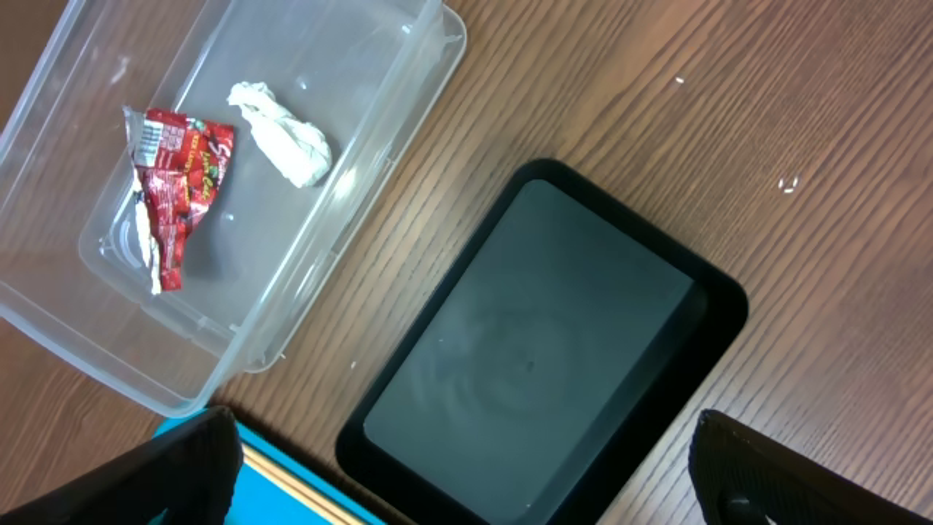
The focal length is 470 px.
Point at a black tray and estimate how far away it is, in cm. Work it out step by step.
Pixel: (540, 350)
Endpoints: (428, 301), (649, 451)
Apparent span = sqrt((649 - 428)^2 + (451 - 301)^2) = 267 px
True span: about 20.5 cm
Depth = focal length * true span / apparent span = 470 * 20.5 / 267 = 36.1 cm
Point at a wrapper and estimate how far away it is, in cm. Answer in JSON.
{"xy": [180, 181], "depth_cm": 34.7}
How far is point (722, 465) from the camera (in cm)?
8.3
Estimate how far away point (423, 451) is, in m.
0.376
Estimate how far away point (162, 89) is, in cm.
36.8
